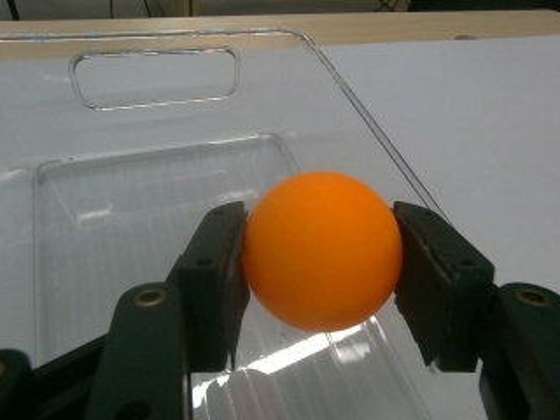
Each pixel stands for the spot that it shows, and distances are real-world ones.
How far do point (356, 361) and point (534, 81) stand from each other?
1.211 ft

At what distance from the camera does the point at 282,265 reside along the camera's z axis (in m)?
0.080

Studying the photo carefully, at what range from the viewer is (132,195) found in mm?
220

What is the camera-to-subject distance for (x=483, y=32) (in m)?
0.492

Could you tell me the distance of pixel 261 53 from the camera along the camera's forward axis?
8.67 inches

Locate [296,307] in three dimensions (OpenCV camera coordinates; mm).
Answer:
(4, 21, 81)

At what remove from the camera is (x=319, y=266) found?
77 millimetres

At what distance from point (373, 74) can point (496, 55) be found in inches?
6.71

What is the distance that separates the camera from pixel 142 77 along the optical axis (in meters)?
0.283

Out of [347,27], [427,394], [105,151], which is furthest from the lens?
[347,27]

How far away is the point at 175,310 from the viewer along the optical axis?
66mm

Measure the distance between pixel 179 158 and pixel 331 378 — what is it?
157 millimetres

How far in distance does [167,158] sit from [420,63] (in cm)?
26.9

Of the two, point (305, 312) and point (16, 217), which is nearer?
point (305, 312)

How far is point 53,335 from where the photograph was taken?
0.168 metres

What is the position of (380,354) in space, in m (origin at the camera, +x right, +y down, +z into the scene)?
(0.049, 0.071, 0.185)

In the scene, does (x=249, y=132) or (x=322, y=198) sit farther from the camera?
(x=249, y=132)

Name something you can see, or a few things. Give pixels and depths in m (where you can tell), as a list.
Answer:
- orange ball (319, 251)
- handle cut-out (156, 79): 0.285 m
